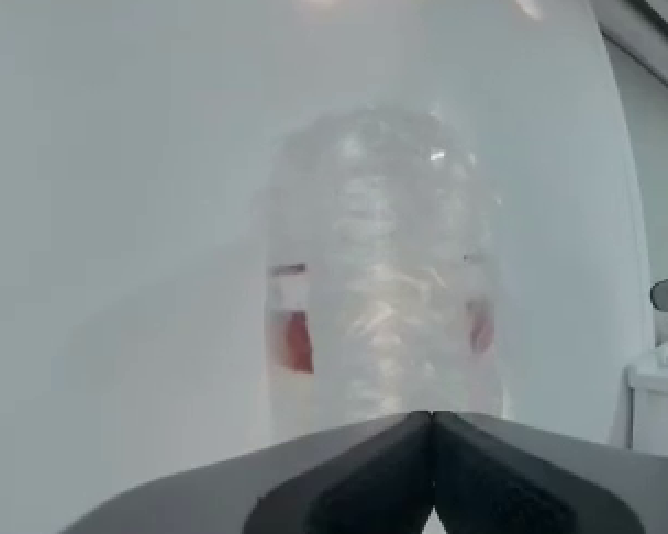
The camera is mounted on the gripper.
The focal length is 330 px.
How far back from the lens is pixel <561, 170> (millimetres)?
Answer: 735
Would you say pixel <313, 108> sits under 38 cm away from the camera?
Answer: No
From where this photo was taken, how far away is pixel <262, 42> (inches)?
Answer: 22.7
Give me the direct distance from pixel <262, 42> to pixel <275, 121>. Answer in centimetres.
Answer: 17.4
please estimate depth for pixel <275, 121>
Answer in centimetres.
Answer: 57.2
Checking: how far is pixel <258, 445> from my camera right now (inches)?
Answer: 20.6
